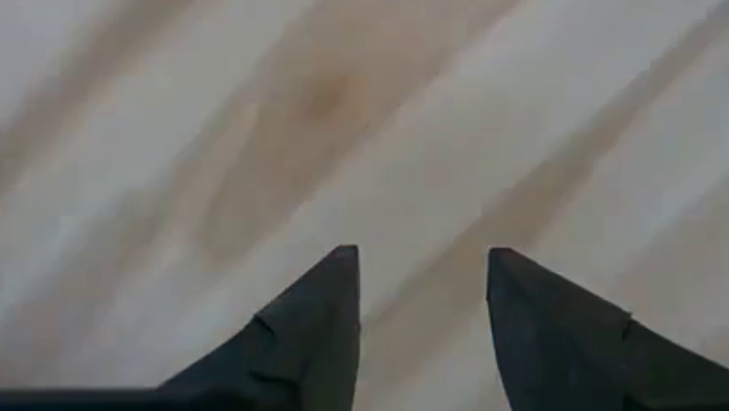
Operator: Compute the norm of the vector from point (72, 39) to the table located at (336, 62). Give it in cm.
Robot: Roughly 8 centimeters
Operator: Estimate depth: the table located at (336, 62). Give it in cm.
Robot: Roughly 18 centimeters
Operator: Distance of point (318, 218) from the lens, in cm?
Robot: Roughly 19 centimeters
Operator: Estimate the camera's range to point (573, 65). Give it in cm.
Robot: Roughly 18 centimeters
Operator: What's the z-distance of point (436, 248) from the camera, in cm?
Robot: Roughly 20 centimeters
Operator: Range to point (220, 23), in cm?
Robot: Roughly 17 centimeters
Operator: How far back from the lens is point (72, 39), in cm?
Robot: Roughly 18 centimeters
